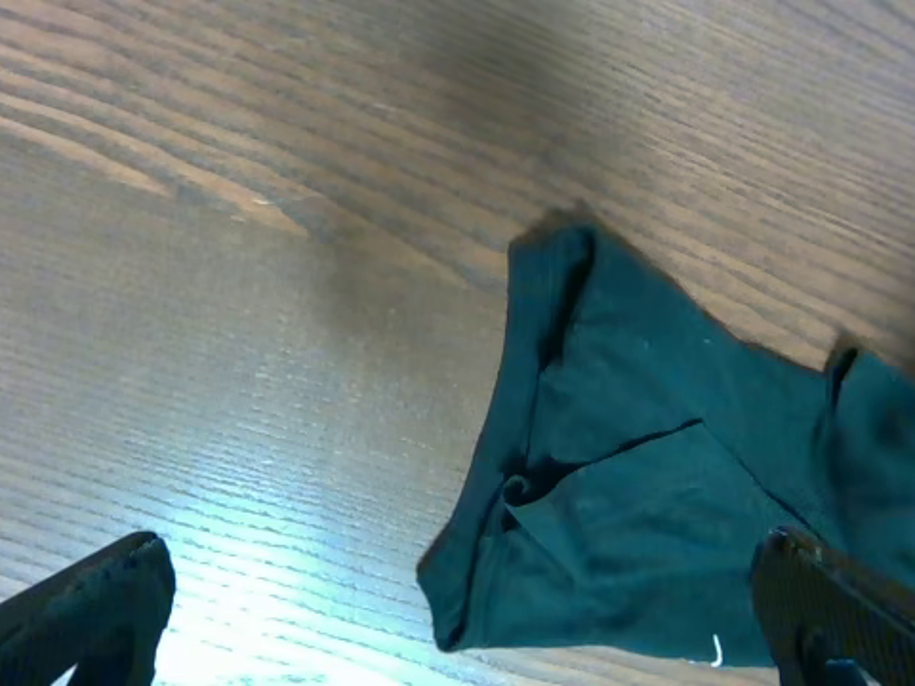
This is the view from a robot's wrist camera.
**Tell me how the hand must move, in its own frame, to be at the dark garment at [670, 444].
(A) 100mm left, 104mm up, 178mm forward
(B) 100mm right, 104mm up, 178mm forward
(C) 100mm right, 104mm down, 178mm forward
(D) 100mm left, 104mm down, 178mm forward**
(C) 100mm right, 104mm down, 178mm forward

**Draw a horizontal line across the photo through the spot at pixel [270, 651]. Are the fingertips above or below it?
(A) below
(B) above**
(B) above

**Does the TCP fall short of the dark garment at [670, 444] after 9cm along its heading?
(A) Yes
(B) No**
(A) Yes

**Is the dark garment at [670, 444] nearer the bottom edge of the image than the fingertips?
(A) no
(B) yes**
(A) no

